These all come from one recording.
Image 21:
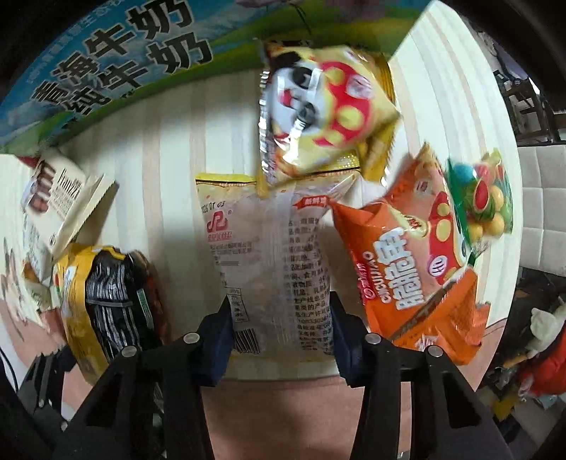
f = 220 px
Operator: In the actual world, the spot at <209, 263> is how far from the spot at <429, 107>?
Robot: I get 17.3 centimeters.
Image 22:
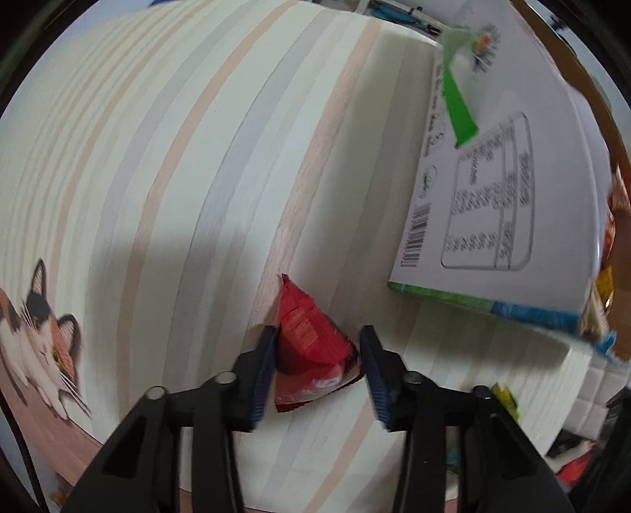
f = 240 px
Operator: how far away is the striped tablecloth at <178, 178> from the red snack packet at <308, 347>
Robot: approx 14.7 centimeters
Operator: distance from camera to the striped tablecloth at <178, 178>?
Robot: I'd estimate 14.6 centimeters.
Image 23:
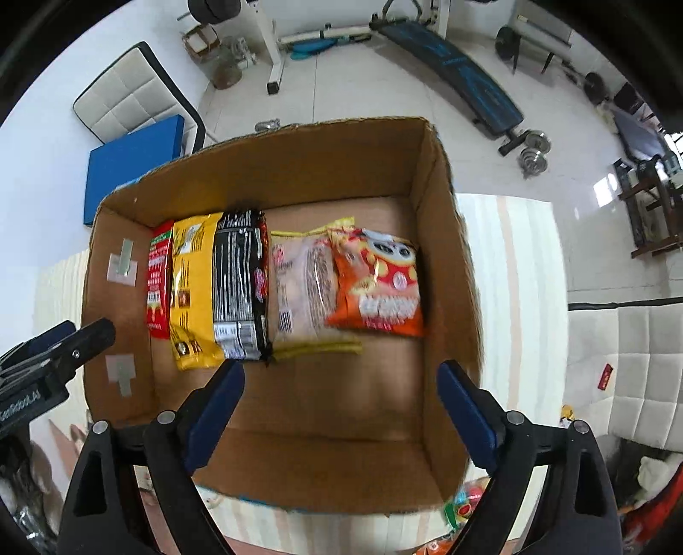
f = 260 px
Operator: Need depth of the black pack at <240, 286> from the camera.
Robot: Around 22.2 centimeters.
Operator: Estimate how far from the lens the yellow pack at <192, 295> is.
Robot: Roughly 21.9 centimeters from the viewpoint.
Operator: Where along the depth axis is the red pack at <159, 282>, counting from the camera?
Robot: 24.6 centimeters or so.
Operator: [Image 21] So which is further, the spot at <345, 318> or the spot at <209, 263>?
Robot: The spot at <209, 263> is more distant.
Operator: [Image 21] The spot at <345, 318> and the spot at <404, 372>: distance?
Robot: It's about 3.8 centimeters.
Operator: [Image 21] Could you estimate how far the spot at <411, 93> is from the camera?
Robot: Close to 9.9 centimeters.
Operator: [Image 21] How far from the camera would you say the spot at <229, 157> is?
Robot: About 10.9 centimeters.
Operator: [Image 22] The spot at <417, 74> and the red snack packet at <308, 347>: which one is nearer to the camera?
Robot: The nearer one is the red snack packet at <308, 347>.
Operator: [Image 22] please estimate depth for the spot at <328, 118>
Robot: About 16.0 centimeters.
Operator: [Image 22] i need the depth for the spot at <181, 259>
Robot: Around 14.8 centimeters.
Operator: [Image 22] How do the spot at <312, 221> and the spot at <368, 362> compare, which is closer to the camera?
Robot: The spot at <368, 362> is in front.
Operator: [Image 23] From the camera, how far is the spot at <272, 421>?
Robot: Roughly 23.2 centimeters from the viewpoint.
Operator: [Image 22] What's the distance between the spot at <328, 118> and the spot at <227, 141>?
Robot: 7.7 centimeters or so.
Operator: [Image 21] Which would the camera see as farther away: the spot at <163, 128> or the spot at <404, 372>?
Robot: Looks like the spot at <163, 128>.
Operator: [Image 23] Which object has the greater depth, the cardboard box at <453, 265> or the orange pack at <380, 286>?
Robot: I'd go with the orange pack.
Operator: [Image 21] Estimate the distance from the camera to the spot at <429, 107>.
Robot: Depth: 10.0 centimeters.
